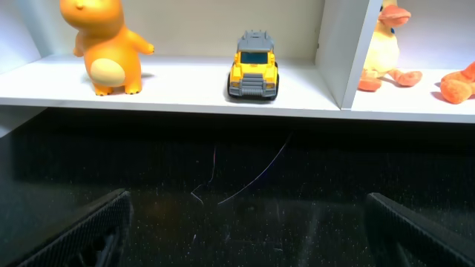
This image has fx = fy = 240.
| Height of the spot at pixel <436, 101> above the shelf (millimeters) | 0 |
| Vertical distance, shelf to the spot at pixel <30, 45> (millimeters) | 26 |
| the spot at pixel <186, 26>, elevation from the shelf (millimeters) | 51 |
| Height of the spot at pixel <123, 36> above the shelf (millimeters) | 75 |
